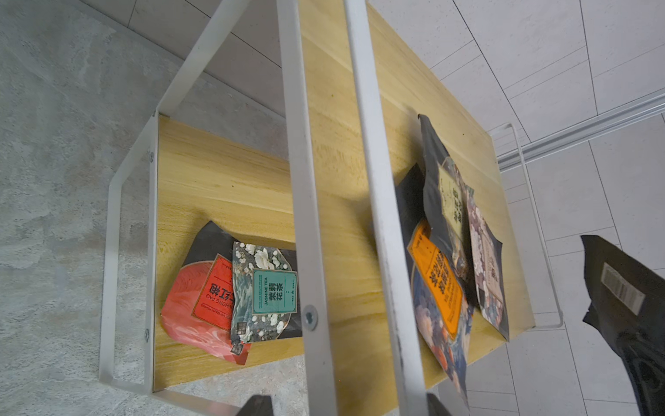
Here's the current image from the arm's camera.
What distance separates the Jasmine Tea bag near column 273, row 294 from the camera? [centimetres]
about 25.6 cm

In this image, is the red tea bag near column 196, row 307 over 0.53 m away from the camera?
no

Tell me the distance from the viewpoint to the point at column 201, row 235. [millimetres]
about 235 mm

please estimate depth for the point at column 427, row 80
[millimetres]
about 214 mm

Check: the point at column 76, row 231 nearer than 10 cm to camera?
no

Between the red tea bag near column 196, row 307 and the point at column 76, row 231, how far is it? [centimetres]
about 20.1 cm

